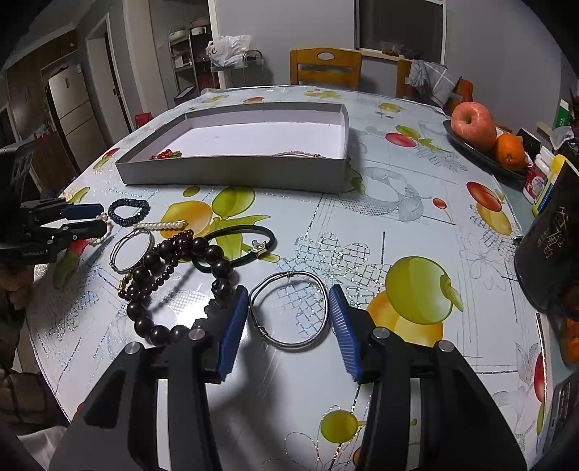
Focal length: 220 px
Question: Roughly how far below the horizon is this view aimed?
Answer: 48 degrees

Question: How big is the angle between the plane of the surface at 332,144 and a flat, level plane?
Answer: 1 degree

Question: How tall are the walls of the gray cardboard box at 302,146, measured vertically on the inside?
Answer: 35 mm

